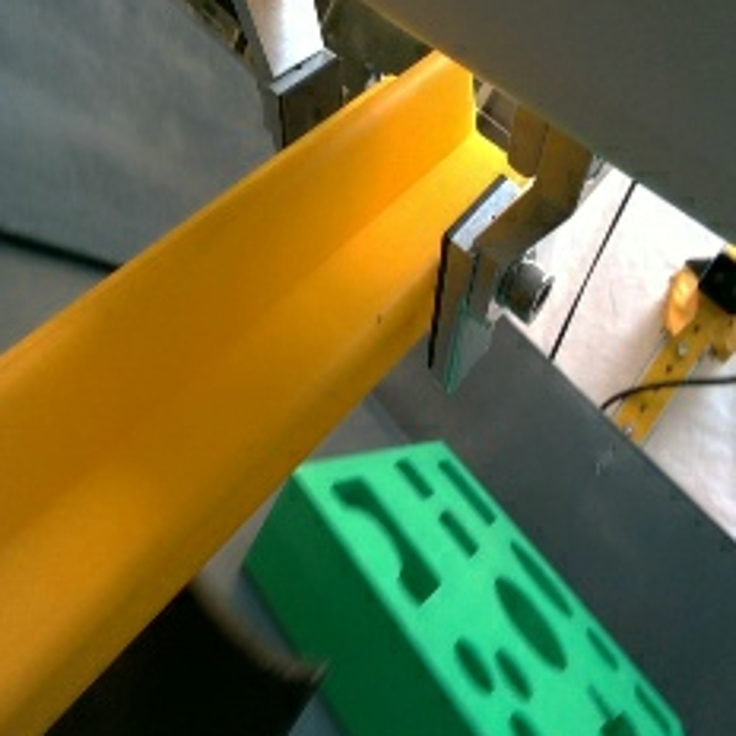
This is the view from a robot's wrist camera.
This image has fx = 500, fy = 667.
the surface at (670, 496) z distance from camera - 47.1 centimetres
the surface at (598, 518) → the surface at (493, 242) length - 45.2 centimetres
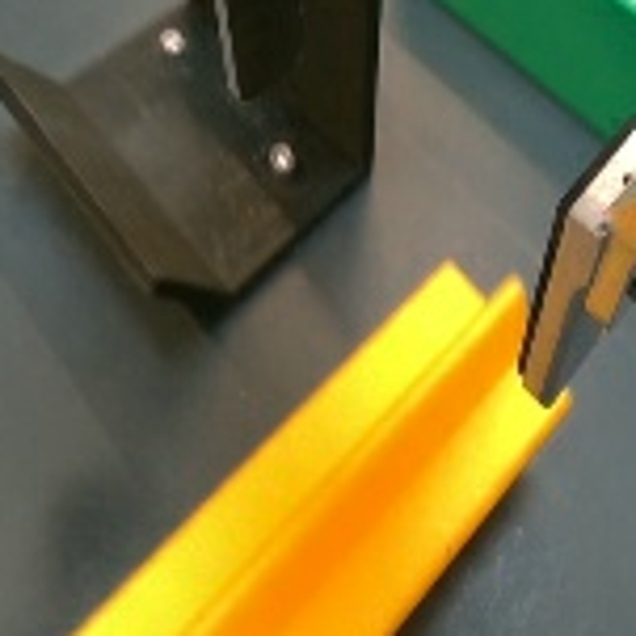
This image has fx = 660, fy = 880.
the surface at (583, 549) z distance from camera - 20.8 centimetres
the surface at (275, 157) → the surface at (10, 629) length - 15.5 centimetres
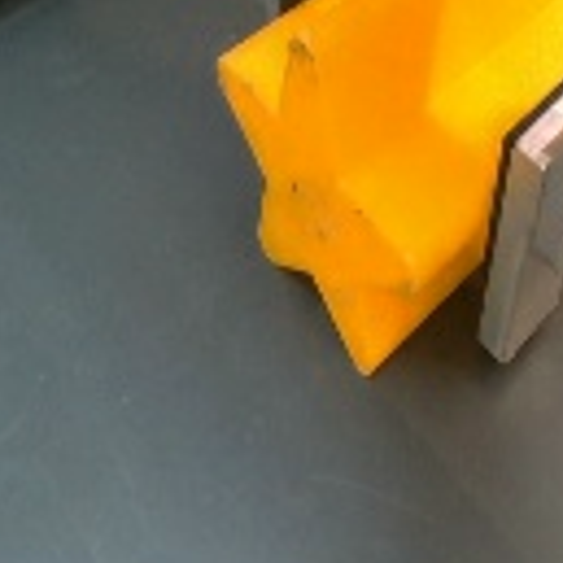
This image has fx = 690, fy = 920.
the surface at (360, 224) z distance from camera - 12.5 centimetres
the surface at (98, 194) → the surface at (556, 277) length - 10.3 centimetres
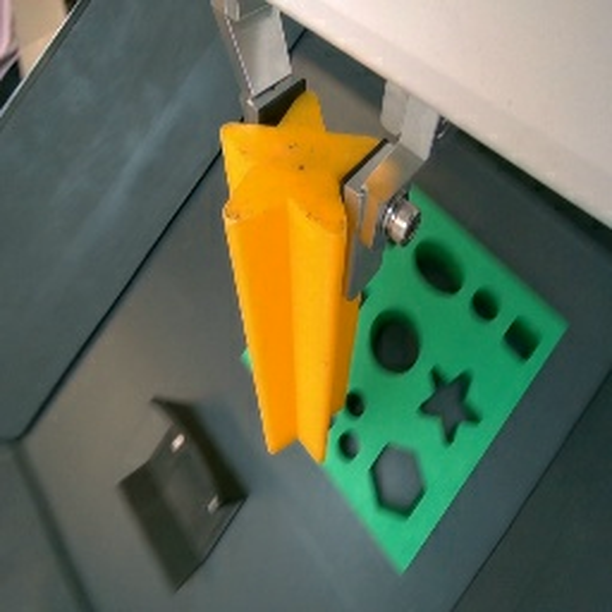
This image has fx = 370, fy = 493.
the surface at (96, 386) z distance from camera - 52.4 centimetres
the surface at (493, 323) → the surface at (541, 539) length - 15.1 centimetres
